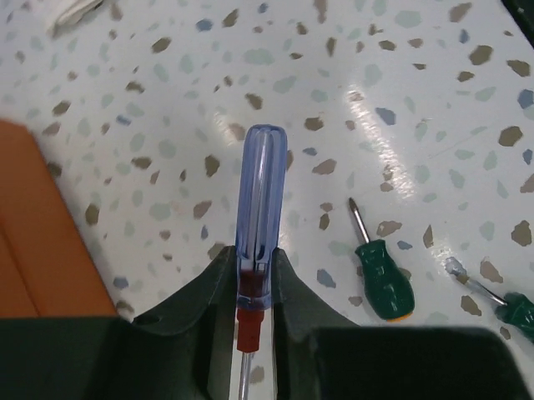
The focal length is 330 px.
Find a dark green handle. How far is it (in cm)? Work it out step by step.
Position in the image: (388, 289)
Endpoints: (368, 243), (400, 318)
Size in pixels = sqrt((400 - 368)^2 + (318 - 243)^2) = 82 px
Physical size ≈ 5.9 cm
Depth = focal length * physical size / size in pixels = 330 * 5.9 / 82 = 23.7 cm
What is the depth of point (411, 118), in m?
0.27
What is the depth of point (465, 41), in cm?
26.5
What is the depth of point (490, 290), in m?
0.25
